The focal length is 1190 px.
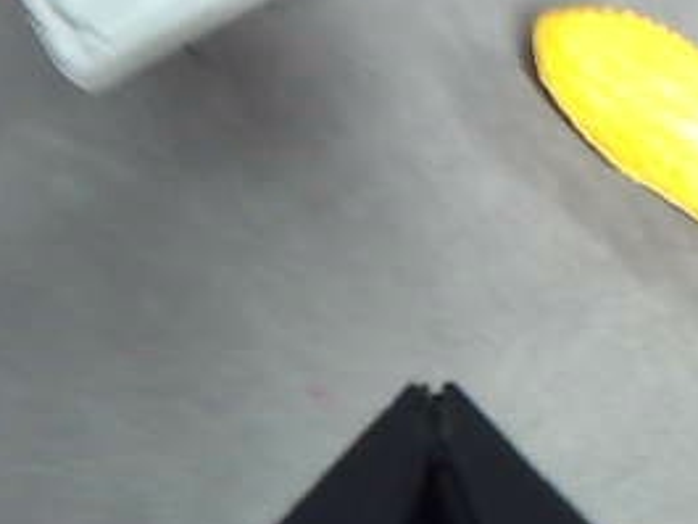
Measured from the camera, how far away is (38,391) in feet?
1.127

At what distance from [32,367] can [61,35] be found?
0.095 meters

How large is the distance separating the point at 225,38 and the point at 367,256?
81 millimetres

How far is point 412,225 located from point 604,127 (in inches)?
2.48

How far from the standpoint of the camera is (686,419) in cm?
33.6

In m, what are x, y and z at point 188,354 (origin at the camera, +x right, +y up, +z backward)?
(-0.045, -0.026, -0.344)

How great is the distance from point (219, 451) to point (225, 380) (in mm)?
20

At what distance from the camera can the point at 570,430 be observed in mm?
337

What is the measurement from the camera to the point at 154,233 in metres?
0.352

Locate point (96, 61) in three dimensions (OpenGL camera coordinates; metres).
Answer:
(-0.065, 0.052, -0.310)

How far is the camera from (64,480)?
0.339 m

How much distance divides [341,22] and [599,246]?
0.104 metres

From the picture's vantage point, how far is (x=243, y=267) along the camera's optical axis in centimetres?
34.9

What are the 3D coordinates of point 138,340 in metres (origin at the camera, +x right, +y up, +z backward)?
(-0.059, -0.022, -0.346)

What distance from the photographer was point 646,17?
0.361 meters

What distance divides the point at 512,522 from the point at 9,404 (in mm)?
268

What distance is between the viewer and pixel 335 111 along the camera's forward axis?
358 millimetres

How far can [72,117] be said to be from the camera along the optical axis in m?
0.360
